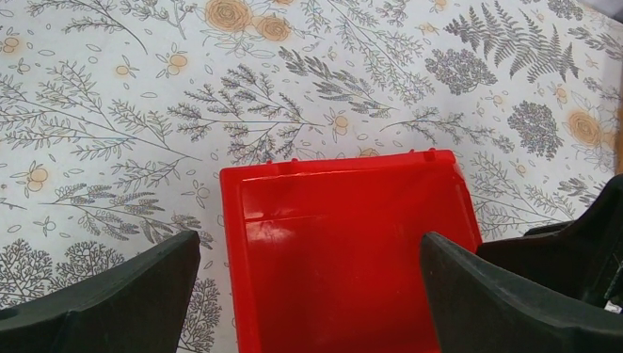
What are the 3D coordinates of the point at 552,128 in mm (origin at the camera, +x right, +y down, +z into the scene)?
(234, -46, 388)

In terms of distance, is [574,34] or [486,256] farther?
[574,34]

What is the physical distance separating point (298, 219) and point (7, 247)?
0.596 feet

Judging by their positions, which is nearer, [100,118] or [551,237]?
[551,237]

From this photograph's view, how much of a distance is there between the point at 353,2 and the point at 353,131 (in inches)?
5.58

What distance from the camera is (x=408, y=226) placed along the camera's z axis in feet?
0.987

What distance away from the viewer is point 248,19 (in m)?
0.357

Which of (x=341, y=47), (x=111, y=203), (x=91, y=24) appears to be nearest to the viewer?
(x=111, y=203)

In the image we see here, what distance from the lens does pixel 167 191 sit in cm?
28.2

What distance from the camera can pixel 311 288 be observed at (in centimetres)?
27.0

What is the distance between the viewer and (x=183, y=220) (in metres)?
0.277

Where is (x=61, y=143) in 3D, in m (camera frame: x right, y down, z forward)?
(-0.172, -0.023, 0.279)

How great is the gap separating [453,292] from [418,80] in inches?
11.39

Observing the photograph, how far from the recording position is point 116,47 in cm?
31.7

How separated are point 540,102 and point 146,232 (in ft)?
1.239

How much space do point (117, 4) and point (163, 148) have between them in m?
0.136

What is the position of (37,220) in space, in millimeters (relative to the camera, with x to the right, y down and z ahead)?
(-175, 28, 257)

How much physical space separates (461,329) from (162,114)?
10.35 inches

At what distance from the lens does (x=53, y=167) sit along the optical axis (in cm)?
27.1

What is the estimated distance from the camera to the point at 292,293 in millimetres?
266

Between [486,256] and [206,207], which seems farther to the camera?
[206,207]

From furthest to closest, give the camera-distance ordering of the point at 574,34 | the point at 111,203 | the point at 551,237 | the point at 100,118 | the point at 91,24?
the point at 574,34
the point at 91,24
the point at 100,118
the point at 111,203
the point at 551,237

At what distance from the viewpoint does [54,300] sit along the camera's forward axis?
0.085 metres
